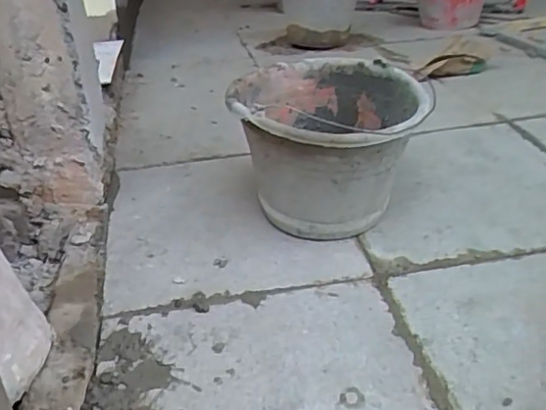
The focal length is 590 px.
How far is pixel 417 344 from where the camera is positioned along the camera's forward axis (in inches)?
26.40

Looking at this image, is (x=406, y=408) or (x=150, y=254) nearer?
(x=406, y=408)

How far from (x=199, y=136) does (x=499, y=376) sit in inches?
30.22

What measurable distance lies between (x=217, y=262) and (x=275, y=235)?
10.6 cm

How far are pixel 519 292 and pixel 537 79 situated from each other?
779 mm

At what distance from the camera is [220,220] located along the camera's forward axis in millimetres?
922

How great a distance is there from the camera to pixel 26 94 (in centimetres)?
86.9

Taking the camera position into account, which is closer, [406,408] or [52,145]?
[406,408]

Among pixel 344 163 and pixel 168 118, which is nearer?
pixel 344 163

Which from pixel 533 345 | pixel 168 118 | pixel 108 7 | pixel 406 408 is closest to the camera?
pixel 406 408

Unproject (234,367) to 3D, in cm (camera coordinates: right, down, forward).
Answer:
(-4.3, 18.1, 65.6)

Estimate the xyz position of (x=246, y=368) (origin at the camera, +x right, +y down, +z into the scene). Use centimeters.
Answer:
(-3.0, 18.2, 65.5)

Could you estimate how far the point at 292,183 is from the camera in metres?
0.79

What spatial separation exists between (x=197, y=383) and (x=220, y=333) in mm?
74

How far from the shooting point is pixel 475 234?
831 mm

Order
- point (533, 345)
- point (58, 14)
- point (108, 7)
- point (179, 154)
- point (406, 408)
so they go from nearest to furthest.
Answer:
point (406, 408) → point (533, 345) → point (58, 14) → point (179, 154) → point (108, 7)

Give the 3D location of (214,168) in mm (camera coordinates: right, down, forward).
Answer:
(-107, -67, 1065)

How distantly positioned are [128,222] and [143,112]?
0.54 meters

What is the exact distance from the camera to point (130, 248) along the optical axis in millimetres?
863

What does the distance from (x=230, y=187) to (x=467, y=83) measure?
0.71 metres

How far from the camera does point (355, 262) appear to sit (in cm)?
80.6

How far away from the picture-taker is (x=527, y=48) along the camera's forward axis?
156.4 cm

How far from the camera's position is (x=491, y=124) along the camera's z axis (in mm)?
1142
